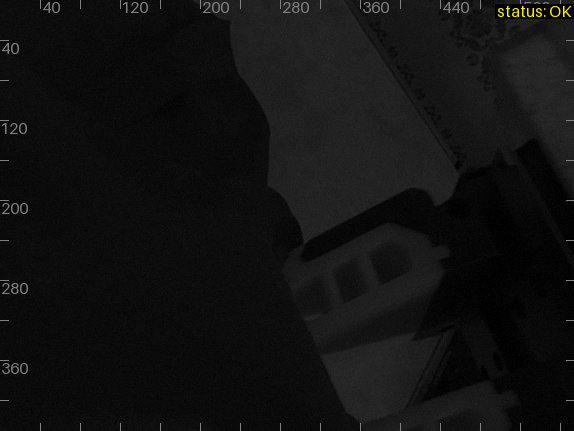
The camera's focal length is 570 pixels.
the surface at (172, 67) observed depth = 0.375 m
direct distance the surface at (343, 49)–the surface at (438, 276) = 0.458 m
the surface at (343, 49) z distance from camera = 0.564 m
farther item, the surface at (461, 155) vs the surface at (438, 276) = The surface at (461, 155)
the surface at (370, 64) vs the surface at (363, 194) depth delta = 0.086 m
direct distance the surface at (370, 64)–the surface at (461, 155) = 0.198 m
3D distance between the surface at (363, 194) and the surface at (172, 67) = 0.202 m
